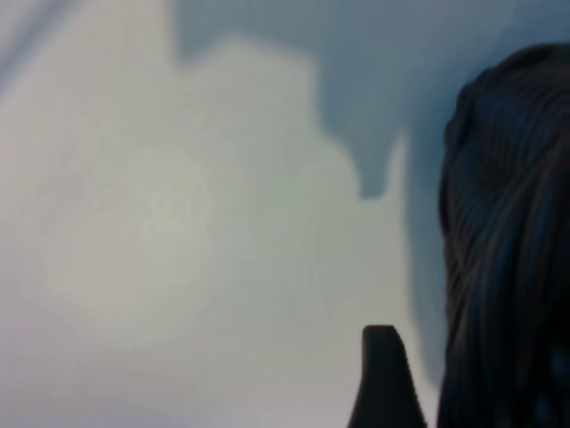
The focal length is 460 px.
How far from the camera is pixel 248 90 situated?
6.42 inches

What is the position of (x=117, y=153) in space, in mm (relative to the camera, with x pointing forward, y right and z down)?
(173, -65, -18)

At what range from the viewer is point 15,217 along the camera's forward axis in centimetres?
18.3

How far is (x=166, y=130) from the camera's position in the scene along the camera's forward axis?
0.554 feet

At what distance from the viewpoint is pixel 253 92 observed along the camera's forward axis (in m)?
0.163

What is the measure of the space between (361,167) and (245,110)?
0.158ft

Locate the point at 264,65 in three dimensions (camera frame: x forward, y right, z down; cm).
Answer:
(15.9, -0.9, -4.7)

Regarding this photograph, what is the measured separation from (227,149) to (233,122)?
11 millimetres

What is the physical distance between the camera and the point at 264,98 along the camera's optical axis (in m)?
0.164

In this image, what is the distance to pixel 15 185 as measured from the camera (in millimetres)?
178

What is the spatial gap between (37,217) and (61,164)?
0.085 ft

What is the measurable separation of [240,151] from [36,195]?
8.2 centimetres

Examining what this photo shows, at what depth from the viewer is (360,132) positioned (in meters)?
0.169

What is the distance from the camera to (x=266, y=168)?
175 millimetres

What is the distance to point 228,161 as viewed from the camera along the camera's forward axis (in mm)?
174

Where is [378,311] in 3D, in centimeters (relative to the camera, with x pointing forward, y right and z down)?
(20.3, 3.9, 4.8)
